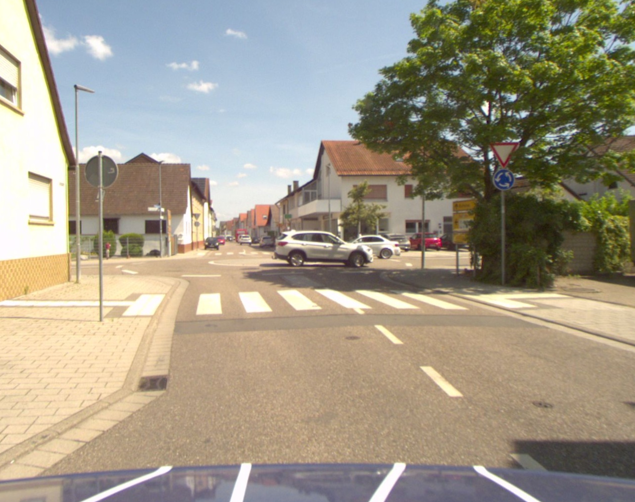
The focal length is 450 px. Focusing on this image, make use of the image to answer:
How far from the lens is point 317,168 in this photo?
165ft

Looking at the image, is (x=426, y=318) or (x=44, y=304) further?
(x=44, y=304)

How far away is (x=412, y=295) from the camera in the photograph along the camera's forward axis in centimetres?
1260

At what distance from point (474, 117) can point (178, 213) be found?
83.3ft

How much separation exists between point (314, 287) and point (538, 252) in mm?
6103

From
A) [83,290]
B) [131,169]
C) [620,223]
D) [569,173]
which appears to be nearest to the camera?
[83,290]

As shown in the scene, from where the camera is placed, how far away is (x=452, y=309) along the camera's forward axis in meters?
10.6

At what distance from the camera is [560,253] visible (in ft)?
49.7

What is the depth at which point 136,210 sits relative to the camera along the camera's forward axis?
3629 centimetres

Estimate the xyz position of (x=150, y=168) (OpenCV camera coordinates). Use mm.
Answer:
(-15509, -7531, 39364)

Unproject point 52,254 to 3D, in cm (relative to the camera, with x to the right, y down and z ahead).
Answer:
(-783, 11, 1225)

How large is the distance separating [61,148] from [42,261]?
3841 mm

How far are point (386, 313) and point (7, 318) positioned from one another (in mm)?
7679

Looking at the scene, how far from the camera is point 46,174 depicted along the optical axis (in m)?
11.8

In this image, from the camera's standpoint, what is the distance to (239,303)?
10739 mm

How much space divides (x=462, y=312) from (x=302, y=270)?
998 centimetres

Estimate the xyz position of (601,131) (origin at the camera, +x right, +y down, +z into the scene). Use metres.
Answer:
(8.27, -3.59, 15.05)

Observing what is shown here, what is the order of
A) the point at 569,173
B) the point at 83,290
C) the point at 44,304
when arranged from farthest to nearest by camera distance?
the point at 569,173, the point at 83,290, the point at 44,304

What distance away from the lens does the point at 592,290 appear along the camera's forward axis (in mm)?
13476

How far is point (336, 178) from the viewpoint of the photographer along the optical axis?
42.9 metres

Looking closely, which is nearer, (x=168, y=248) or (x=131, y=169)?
(x=168, y=248)

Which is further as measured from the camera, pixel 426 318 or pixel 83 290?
pixel 83 290

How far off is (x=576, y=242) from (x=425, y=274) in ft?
15.6
